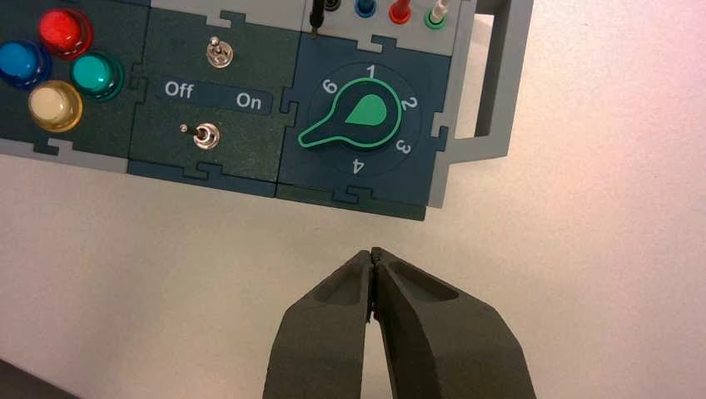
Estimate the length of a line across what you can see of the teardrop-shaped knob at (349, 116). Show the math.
True span: about 3.7 cm
Opposite edges: (349, 144), (350, 81)
Span in the image = sqrt((350 - 349)^2 + (144 - 81)^2) = 63 px
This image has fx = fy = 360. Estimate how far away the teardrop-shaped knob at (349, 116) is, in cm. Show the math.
Depth = focal length * true span / span in the image = 360 * 3.7 / 63 = 21.1 cm
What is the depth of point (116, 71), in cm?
22.8
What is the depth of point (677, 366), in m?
0.32
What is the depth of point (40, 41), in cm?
22.8
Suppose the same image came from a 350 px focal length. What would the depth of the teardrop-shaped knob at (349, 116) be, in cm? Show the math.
Depth = focal length * true span / span in the image = 350 * 3.7 / 63 = 20.6 cm
